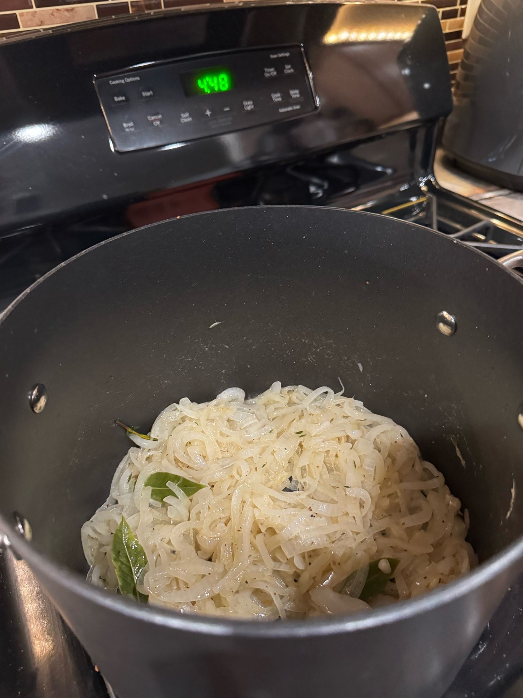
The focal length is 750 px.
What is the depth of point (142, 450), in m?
0.88
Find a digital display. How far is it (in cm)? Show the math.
Location: (207, 81)
Opposite edges: (182, 84), (233, 78)
Size in the image = sqrt((233 - 182)^2 + (84 - 78)^2) = 51 px
Actual size ≈ 5.9 cm
Depth = focal length * actual size / size in the image = 750 * 5.9 / 51 = 86.8 cm
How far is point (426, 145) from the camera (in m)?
1.03
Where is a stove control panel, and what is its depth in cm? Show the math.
Location: (205, 96)
Opposite edges: (104, 113), (309, 77)
Size in the image = sqrt((309 - 104)^2 + (113 - 77)^2) = 208 px
Actual size ≈ 23.7 cm
Depth = focal length * actual size / size in the image = 750 * 23.7 / 208 = 85.5 cm
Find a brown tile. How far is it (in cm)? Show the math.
Location: (56, 16)
Opposite edges: (20, 19), (95, 12)
Size in the image = sqrt((95 - 20)^2 + (19 - 12)^2) = 75 px
Actual size ≈ 8.9 cm
Depth = focal length * actual size / size in the image = 750 * 8.9 / 75 = 89.0 cm
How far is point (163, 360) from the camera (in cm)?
86.9
